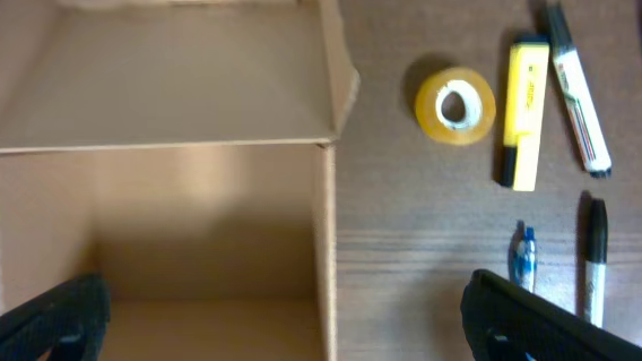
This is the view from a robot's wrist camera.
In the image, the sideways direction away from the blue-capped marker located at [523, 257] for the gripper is left.
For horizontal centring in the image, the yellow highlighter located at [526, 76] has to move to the left.
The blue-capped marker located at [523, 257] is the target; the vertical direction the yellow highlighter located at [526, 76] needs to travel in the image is down.
